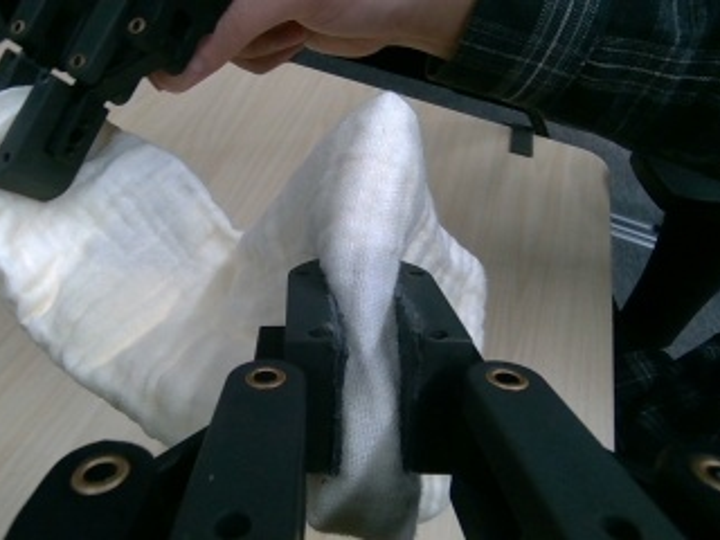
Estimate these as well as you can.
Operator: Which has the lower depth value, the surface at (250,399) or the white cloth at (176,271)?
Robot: the surface at (250,399)
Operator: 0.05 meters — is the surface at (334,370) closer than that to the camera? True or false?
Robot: false
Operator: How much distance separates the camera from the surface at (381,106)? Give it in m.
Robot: 0.13 meters
